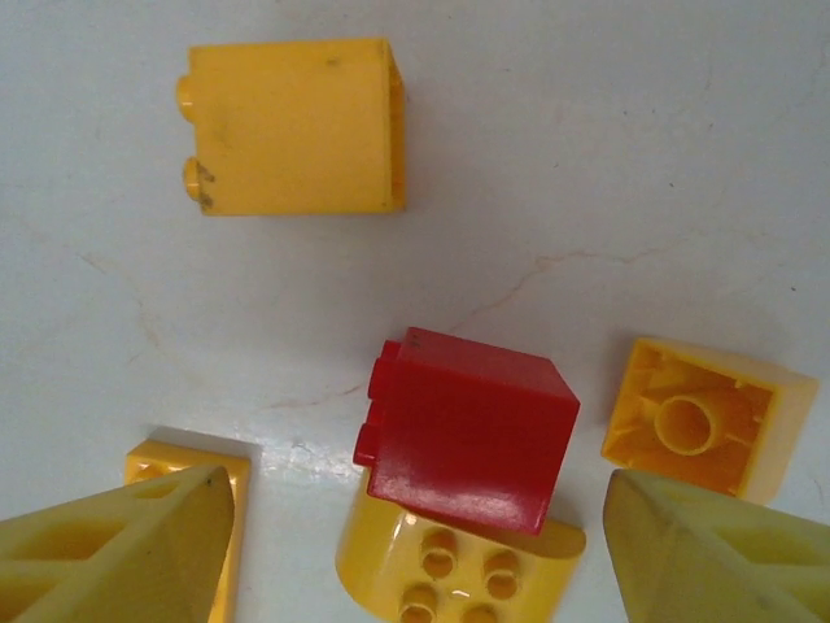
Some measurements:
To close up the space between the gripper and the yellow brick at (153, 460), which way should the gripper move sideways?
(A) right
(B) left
(B) left
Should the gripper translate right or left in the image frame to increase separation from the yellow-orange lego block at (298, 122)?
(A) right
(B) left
(A) right
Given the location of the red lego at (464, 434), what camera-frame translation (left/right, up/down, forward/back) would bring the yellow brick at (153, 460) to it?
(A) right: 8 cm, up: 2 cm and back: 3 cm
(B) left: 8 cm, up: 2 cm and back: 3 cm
(A) right: 8 cm, up: 2 cm and back: 3 cm
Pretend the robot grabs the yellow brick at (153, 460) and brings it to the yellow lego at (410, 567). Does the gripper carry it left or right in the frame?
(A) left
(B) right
(B) right
